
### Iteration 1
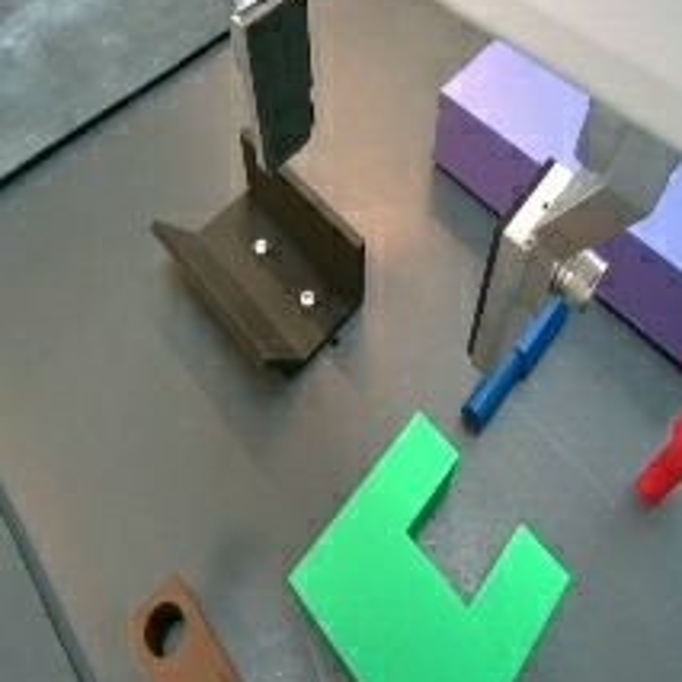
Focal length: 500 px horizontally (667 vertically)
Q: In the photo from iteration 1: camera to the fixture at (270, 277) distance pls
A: Approx. 0.359 metres.
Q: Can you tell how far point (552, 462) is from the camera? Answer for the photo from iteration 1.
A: Approx. 0.303 metres.

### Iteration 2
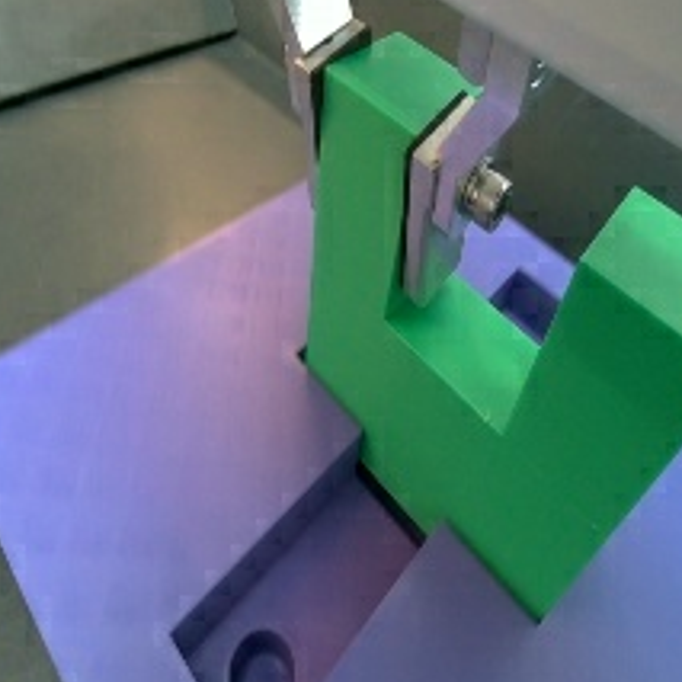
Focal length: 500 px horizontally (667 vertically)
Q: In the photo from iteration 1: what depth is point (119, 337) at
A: Approx. 0.347 metres.
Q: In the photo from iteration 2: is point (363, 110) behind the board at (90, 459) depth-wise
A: No.
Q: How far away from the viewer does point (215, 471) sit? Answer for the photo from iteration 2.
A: Approx. 0.155 metres.
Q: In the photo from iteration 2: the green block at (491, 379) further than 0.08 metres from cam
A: Yes.
